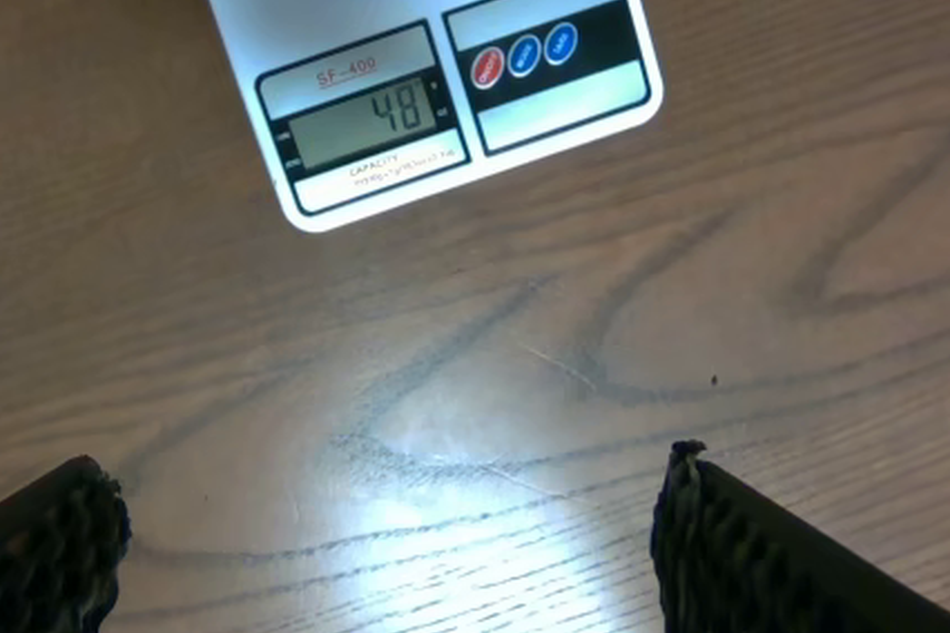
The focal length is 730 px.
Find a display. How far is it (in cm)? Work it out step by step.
Pixel: (377, 117)
Opposite edges: (297, 144), (429, 103)
Size in pixels = sqrt((429 - 297)^2 + (144 - 103)^2) = 138 px
Physical size: about 5.1 cm
Distance from the camera = focal length * physical size / size in pixels = 730 * 5.1 / 138 = 27.0 cm
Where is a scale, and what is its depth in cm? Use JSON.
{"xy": [427, 79], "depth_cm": 26.8}
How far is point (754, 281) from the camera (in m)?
0.291
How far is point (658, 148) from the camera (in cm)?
28.9
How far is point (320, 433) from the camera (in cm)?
29.1
